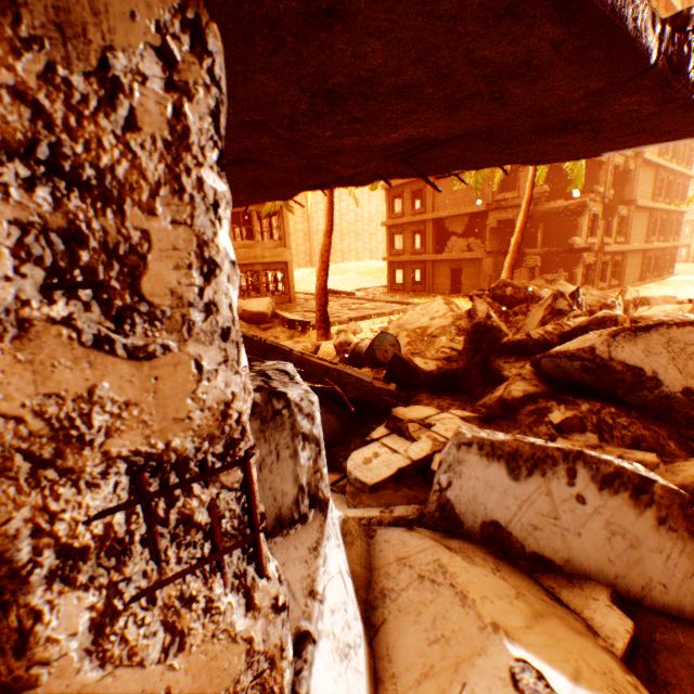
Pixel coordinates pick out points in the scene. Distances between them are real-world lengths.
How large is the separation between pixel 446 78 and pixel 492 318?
12.4ft

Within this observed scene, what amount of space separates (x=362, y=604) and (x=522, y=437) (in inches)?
57.5

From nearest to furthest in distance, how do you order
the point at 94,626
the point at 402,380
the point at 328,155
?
the point at 94,626 → the point at 328,155 → the point at 402,380

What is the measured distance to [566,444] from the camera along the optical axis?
3.43 m

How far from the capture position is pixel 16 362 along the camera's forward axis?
1.79 ft

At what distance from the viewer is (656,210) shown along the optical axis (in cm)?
2917

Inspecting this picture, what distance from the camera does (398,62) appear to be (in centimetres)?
147

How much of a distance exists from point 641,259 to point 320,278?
3083 cm

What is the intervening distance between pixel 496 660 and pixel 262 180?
4.17m

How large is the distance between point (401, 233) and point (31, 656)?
3402cm

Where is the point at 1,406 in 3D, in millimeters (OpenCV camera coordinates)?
(-543, 93, 545)

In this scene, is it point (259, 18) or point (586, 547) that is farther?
point (586, 547)

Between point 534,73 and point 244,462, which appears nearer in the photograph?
point 244,462

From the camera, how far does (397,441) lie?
3592 mm

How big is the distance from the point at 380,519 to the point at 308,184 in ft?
11.5

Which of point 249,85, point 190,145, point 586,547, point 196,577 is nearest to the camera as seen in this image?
point 190,145

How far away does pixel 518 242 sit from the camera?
49.1 ft

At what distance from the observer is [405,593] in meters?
1.68

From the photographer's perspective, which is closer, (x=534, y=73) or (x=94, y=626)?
(x=94, y=626)

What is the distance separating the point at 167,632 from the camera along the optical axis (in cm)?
80

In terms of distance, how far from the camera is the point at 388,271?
32.3m

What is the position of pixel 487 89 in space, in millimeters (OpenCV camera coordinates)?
(715, -1310, 1766)

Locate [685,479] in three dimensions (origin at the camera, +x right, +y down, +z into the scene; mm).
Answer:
(2705, 1060, 2770)
